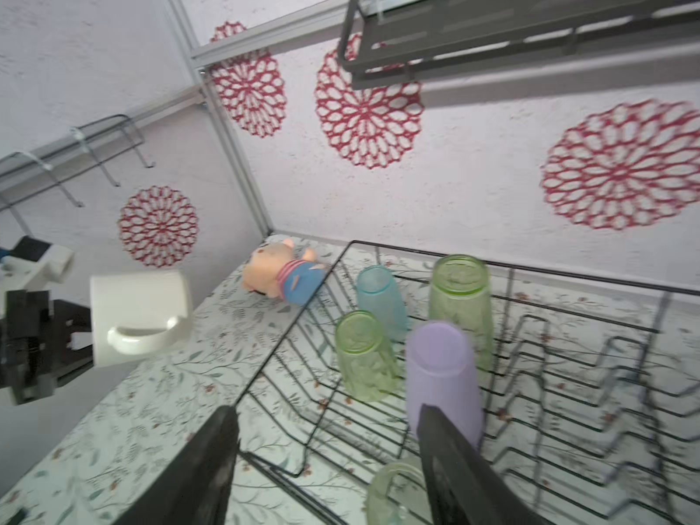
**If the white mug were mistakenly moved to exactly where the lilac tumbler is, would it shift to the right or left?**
right

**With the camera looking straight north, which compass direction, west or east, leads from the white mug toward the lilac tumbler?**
east

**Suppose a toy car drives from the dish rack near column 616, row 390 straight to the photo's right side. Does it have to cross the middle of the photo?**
no

